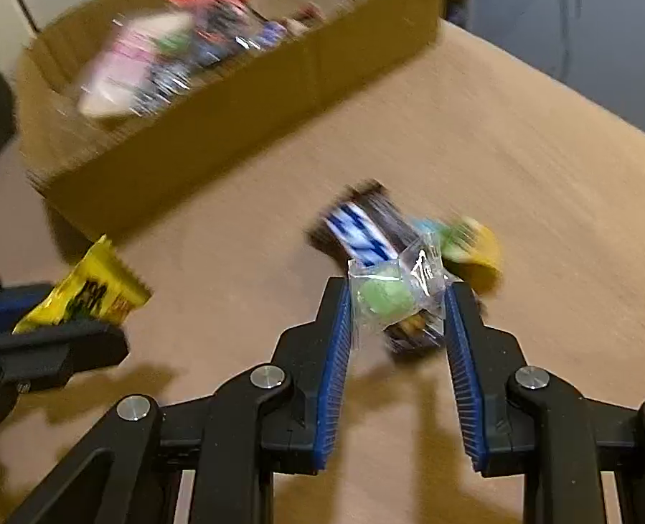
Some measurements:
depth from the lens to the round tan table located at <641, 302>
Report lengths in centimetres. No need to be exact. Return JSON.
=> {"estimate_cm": 16}
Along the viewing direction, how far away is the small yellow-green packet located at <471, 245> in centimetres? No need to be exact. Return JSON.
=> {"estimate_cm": 17}
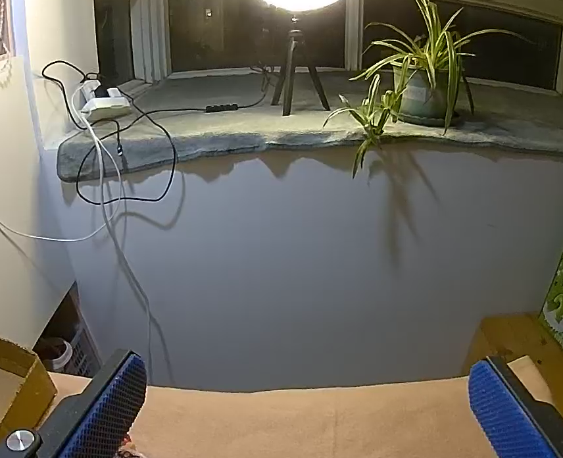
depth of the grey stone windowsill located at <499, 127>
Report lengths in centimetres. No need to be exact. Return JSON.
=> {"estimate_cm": 70}
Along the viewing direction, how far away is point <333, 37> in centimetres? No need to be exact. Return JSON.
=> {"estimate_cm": 124}
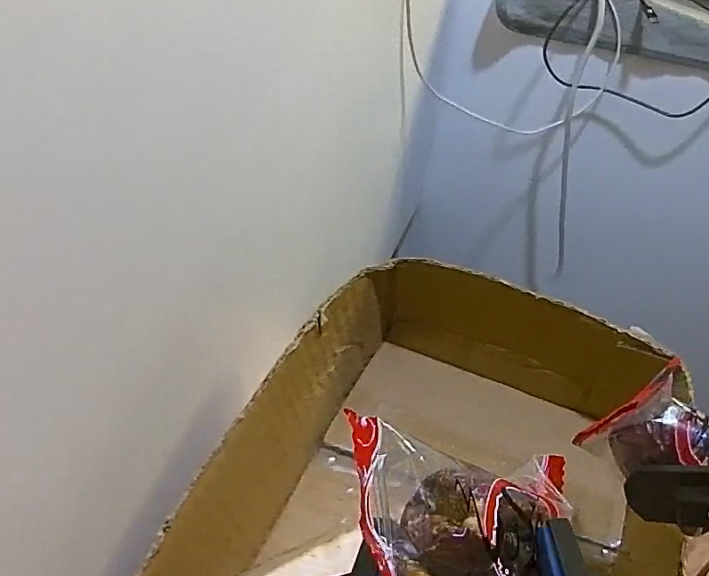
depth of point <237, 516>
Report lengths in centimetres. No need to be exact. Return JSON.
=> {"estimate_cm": 20}
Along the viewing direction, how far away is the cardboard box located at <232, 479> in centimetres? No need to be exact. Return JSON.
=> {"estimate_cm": 19}
